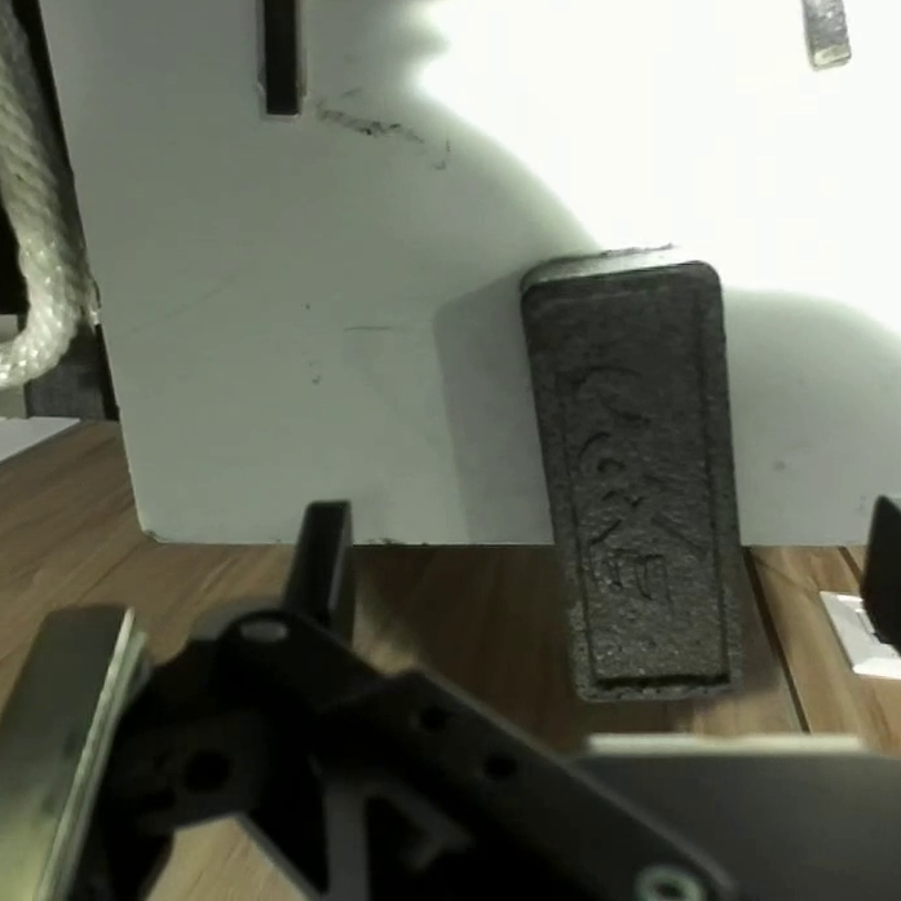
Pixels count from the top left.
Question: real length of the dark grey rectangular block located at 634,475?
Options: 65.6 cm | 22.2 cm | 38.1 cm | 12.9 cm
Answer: 12.9 cm

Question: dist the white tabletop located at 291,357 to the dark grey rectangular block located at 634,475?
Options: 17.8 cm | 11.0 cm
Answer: 11.0 cm

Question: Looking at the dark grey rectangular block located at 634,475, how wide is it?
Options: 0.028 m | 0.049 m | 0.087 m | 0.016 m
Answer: 0.049 m

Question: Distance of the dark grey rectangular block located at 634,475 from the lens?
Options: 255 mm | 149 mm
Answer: 255 mm

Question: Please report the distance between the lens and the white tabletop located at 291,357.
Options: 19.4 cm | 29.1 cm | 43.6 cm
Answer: 29.1 cm

